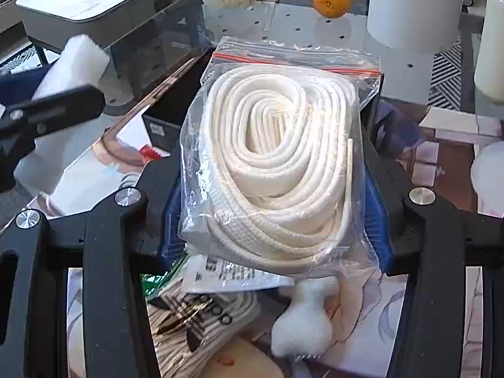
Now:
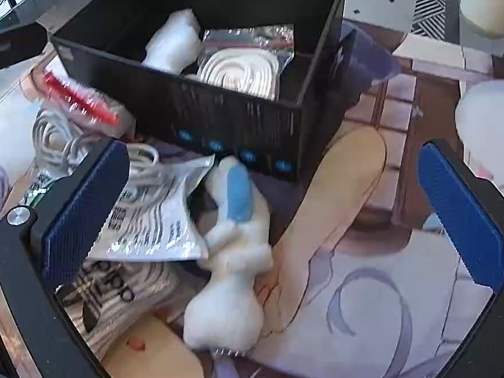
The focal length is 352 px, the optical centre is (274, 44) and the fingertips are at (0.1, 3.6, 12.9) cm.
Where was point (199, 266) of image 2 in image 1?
[280, 294]
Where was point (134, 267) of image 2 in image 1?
[229, 298]
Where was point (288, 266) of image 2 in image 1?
[347, 292]
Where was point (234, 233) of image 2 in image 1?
[308, 267]
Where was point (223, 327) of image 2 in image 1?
[304, 337]
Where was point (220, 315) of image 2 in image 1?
[301, 328]
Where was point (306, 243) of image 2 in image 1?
[360, 274]
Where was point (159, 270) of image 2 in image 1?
[251, 299]
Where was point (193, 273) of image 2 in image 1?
[276, 300]
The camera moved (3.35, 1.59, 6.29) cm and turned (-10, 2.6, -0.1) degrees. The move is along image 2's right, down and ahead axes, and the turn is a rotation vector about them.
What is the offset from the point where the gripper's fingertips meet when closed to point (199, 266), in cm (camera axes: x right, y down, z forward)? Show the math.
Match in image 1: (280, 294)
Lens distortion: too large to triangulate
Depth by eye ~ 15.4 cm
Right of the camera ~ -3.9 cm
Down from the camera ~ 11.6 cm
Offset = (right, down, depth) - fingertips = (-3.9, 11.6, 15.4) - (0.1, 3.6, 12.9) = (-4.0, 8.0, 2.5) cm
Is that point where the fingertips would close? no
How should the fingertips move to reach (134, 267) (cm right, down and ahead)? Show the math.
Match in image 1: (229, 298)
Lens distortion: too large to triangulate
Depth by eye ~ 14.0 cm
Right of the camera ~ -7.1 cm
Down from the camera ~ 11.2 cm
Offset = (right, down, depth) - fingertips = (-7.1, 11.2, 14.0) - (0.1, 3.6, 12.9) = (-7.2, 7.6, 1.1) cm
Is that point where the fingertips would close? no
